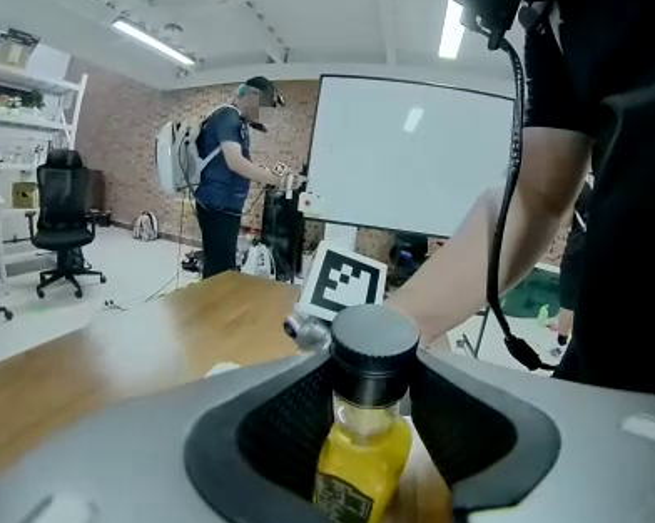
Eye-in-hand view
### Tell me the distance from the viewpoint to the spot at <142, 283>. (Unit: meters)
2.221 meters

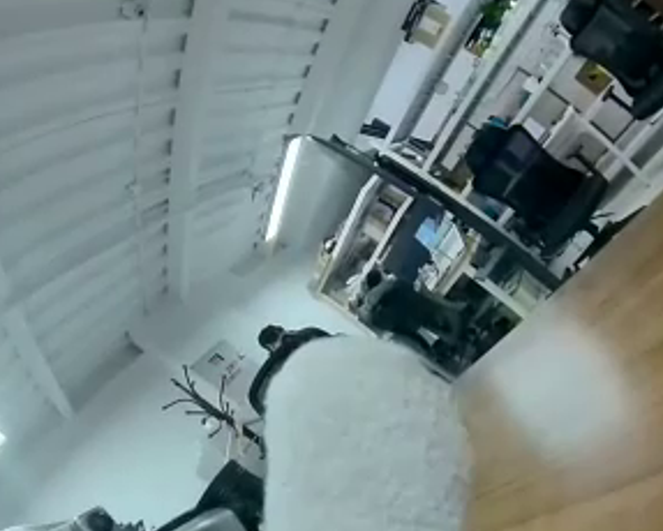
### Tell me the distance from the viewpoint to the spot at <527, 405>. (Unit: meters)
0.323 meters

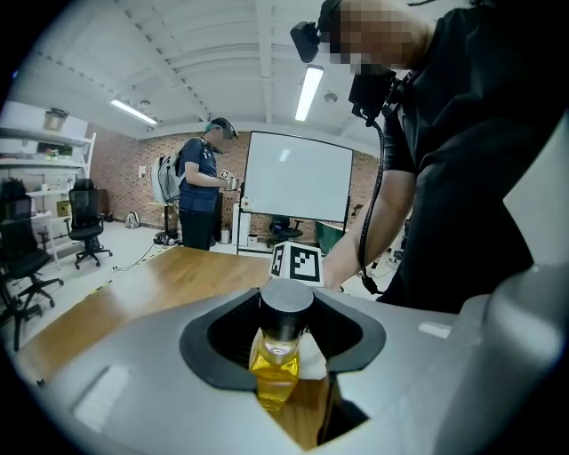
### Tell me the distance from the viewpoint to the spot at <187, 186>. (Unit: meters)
0.813 meters

